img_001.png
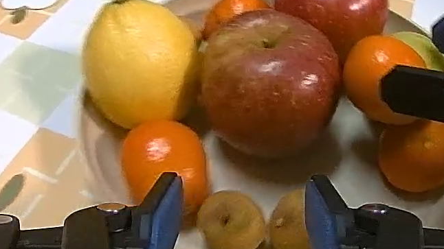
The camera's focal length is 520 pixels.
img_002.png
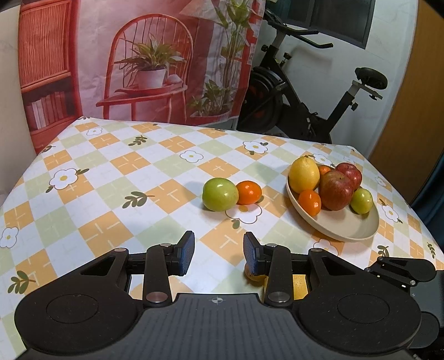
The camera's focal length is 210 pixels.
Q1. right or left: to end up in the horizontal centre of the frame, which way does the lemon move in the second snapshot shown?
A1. left

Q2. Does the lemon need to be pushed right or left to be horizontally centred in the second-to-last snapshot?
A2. right

